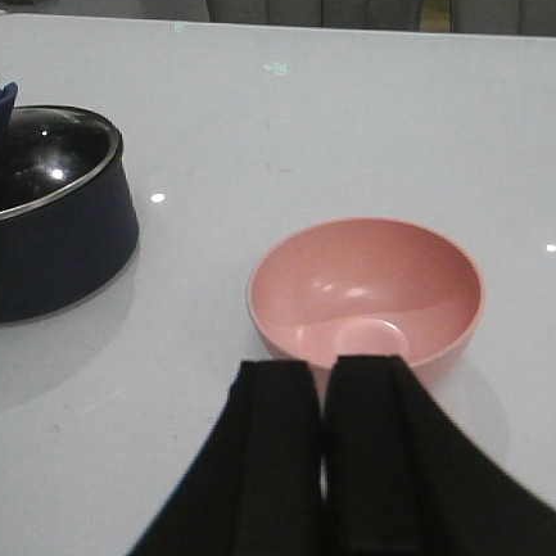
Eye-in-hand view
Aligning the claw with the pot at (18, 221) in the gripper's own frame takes 0.181 m left and 0.059 m down.
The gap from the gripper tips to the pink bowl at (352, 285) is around 0.301 m.
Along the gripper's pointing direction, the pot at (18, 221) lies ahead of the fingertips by 0.266 m.
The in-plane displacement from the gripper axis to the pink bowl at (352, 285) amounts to 0.024 m right and 0.108 m down.
